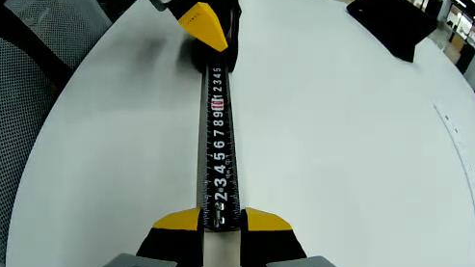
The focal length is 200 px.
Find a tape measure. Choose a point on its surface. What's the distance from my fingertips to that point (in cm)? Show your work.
Where the fingertips would meet: at (229, 201), depth ≈ 12.5 cm
Tape measure: at (219, 196), depth ≈ 11.5 cm
Ahead = object depth − fingertip depth = 11.5 − 12.5 = -1.0 cm
Right of the fingertips ≈ -0.7 cm
Down from the fingertips ≈ -0.9 cm
Total distance = √(ahead² + right² + down²) = √((-1.0)² + (-0.7)² + (-0.9)²) = 1.5 cm
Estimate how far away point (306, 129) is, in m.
0.173
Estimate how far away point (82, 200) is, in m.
0.116
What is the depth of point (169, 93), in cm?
19.5
